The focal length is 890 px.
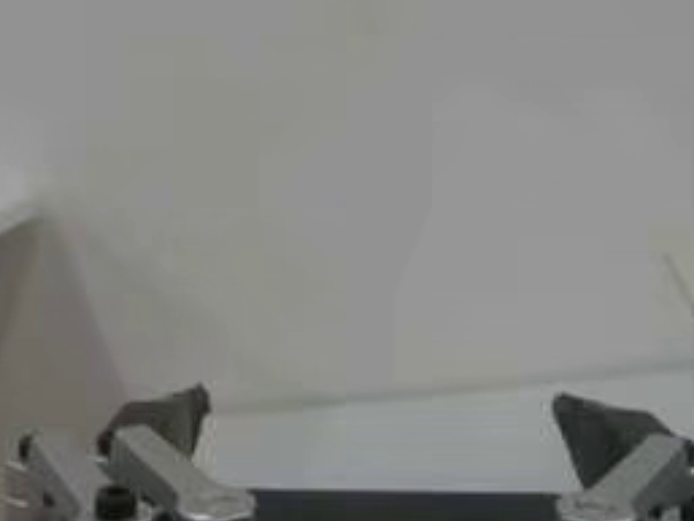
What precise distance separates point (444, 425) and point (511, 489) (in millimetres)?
100

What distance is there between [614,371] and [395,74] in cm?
28.8

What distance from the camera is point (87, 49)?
700mm

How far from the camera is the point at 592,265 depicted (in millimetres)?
687

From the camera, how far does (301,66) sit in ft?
2.23

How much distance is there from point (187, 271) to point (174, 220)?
0.145 ft

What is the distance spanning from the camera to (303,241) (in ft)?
2.35

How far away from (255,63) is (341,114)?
0.257 ft

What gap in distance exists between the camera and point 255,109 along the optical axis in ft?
2.27

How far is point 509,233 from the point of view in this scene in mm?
690

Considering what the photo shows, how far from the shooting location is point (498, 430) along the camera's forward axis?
2.140 feet

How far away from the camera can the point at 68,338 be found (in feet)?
2.53

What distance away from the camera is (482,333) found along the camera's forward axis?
2.344 feet

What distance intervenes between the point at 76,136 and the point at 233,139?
0.13 meters

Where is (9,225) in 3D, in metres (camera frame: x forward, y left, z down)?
(0.679, 0.258, -0.027)

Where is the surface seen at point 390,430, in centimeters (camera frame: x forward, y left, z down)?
(68.2, -3.3, 12.7)

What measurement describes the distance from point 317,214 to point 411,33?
160mm

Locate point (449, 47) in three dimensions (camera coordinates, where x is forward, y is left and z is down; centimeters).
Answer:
(65.9, -7.7, -16.1)
